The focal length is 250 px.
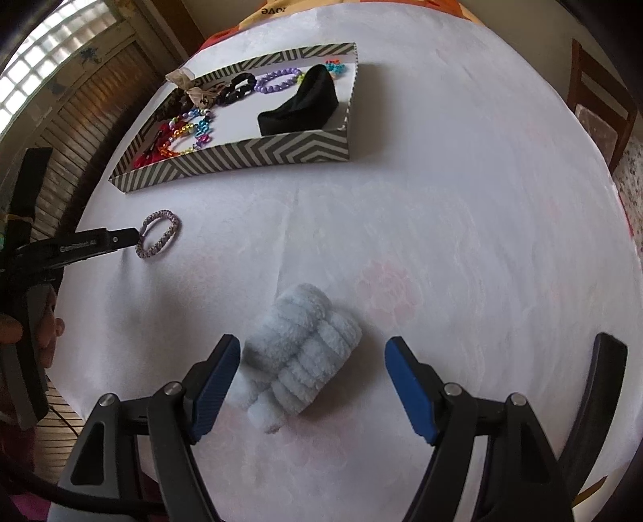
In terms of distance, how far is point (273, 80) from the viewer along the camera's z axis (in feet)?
0.899

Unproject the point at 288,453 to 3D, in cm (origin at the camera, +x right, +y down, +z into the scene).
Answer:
(-1.4, 11.9, 13.2)

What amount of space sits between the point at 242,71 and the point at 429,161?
32.8 cm

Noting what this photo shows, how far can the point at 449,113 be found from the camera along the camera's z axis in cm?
18.9

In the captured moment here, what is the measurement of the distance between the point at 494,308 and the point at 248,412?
0.551 feet

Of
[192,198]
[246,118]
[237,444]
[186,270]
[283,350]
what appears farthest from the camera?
[246,118]

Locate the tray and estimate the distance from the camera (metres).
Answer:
[241, 155], 0.194 metres

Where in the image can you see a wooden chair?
(599, 109)

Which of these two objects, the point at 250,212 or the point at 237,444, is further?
the point at 250,212

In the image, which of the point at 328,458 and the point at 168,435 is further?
the point at 328,458

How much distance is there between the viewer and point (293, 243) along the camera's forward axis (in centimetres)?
17.9

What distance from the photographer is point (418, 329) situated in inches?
5.53

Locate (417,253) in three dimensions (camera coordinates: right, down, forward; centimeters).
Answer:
(7.2, -1.4, 15.5)

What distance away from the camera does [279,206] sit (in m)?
0.192

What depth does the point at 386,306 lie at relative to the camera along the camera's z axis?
15.0cm

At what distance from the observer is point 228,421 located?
0.147 m

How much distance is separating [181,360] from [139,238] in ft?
0.454

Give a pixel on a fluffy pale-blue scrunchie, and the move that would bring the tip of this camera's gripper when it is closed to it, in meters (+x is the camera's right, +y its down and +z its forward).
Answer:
[302, 357], offset (-0.005, 0.004, -0.014)

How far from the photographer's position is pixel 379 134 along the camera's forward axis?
0.195m

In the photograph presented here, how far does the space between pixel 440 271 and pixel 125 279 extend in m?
0.297
